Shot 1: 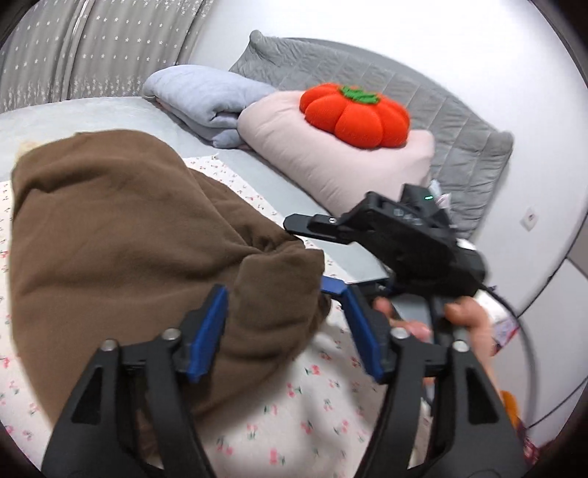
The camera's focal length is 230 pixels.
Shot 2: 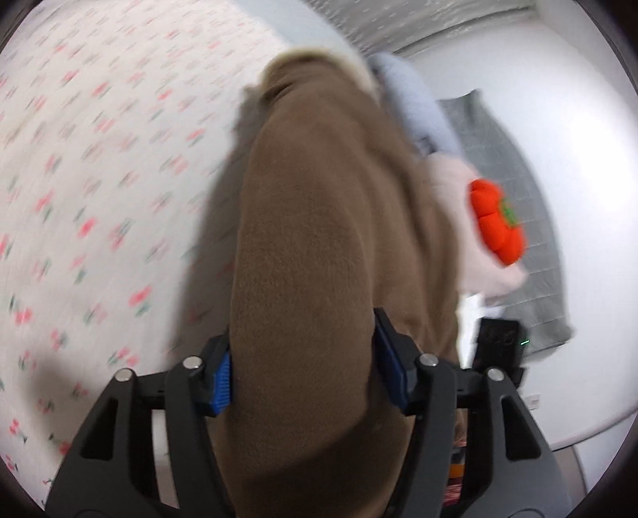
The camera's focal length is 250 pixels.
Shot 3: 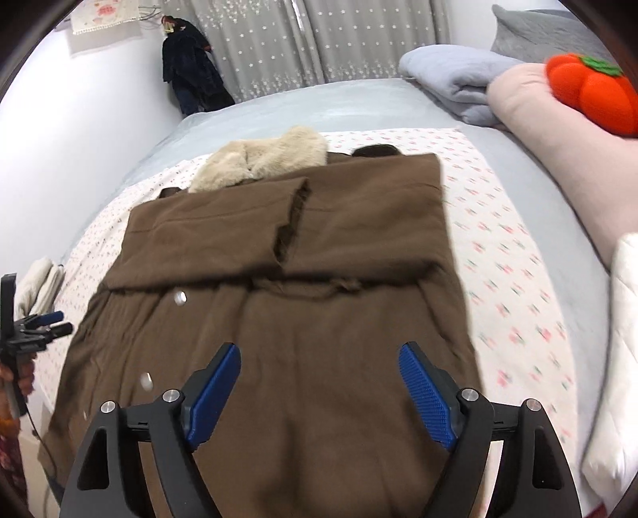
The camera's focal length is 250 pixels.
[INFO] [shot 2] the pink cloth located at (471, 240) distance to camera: 27.0 inches
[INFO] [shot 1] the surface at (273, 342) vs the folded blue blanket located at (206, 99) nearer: The surface at (273, 342)
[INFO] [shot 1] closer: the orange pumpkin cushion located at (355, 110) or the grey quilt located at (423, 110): The orange pumpkin cushion
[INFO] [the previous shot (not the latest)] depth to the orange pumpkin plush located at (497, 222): 26.5 inches
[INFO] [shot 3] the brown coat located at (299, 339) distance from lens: 8.3 inches
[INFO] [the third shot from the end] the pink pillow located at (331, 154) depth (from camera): 21.9 inches
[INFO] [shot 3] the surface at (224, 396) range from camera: 3.4 inches
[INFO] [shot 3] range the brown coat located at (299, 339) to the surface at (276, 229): 4.8 inches
